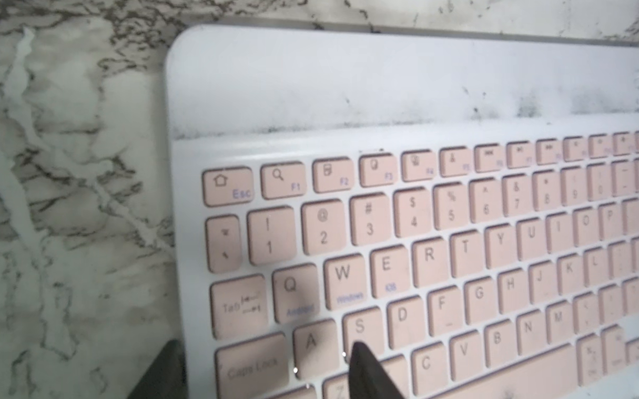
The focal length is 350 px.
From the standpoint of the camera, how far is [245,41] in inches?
3.58

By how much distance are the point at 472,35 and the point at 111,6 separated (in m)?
0.122

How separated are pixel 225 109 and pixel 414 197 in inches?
2.59

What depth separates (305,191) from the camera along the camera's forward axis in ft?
0.332

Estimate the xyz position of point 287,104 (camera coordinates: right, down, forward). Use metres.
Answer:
(-0.009, -0.025, 0.098)

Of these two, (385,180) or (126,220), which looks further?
(385,180)

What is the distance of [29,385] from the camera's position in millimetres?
77

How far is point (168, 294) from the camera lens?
0.299 ft

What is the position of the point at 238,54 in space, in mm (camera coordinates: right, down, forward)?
(-22, -37, 90)

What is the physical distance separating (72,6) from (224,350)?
0.294ft

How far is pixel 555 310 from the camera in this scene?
0.527ft

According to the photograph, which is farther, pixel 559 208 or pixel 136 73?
pixel 559 208

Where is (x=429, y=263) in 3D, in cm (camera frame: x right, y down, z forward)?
(3.4, 1.8, 12.6)

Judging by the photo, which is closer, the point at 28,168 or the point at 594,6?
the point at 28,168

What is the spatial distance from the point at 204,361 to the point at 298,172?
5.2 cm

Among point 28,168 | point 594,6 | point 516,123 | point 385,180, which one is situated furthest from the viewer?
point 594,6

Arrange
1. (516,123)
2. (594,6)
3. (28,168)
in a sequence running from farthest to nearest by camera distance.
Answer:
1. (594,6)
2. (516,123)
3. (28,168)

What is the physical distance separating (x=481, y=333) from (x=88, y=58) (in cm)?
14.8

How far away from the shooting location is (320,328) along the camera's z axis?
0.107m

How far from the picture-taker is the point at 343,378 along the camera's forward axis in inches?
3.39

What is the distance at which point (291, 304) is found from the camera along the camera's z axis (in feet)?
0.335

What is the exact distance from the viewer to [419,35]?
0.125 meters

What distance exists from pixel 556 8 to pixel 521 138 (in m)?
0.059
